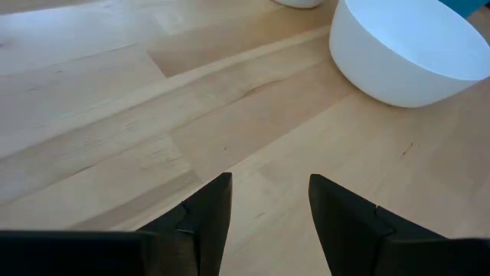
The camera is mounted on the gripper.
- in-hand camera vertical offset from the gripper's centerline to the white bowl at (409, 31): up by 3.0 inches
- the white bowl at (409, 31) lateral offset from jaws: right by 7.3 inches
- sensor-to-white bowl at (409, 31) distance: 11.6 inches
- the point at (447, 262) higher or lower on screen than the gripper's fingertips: lower
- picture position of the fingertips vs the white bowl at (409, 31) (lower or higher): lower
